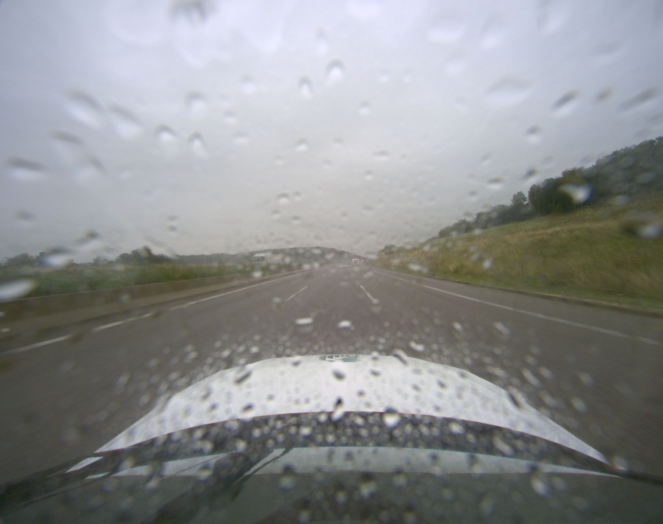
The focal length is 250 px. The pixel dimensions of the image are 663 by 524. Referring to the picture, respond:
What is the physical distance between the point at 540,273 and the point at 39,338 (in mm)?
21074

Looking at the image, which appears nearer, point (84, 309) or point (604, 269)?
point (84, 309)

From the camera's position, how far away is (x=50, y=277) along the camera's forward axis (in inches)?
273

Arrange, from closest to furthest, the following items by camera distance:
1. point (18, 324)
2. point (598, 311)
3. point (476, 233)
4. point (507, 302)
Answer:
point (18, 324) → point (598, 311) → point (507, 302) → point (476, 233)

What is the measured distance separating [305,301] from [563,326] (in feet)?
24.9

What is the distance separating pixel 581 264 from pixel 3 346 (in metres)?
21.2

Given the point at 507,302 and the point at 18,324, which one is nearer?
the point at 18,324

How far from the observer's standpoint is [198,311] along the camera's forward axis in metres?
8.11

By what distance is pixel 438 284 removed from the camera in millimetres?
15724

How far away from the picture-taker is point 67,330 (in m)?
6.01

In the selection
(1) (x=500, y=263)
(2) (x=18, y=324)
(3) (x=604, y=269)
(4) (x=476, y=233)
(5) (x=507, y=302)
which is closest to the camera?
(2) (x=18, y=324)

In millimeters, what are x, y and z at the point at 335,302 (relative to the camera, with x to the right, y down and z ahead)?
(-36, 1564, 9280)

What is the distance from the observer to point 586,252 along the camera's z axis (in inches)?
552

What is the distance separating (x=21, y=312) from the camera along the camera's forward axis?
5.62m

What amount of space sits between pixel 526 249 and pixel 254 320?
2025 cm

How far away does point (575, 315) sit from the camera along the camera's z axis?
22.0 feet

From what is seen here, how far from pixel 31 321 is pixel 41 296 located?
3.83ft

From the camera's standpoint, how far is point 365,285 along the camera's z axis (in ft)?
53.4

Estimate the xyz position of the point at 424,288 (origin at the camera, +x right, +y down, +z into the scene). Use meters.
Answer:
(4.87, 1.52, 13.70)

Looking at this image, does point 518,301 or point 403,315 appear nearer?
point 403,315

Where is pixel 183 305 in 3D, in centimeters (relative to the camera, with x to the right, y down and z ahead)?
(-579, 167, 939)

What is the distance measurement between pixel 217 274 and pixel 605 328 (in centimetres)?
1696

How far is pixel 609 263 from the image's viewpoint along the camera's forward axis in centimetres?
1185
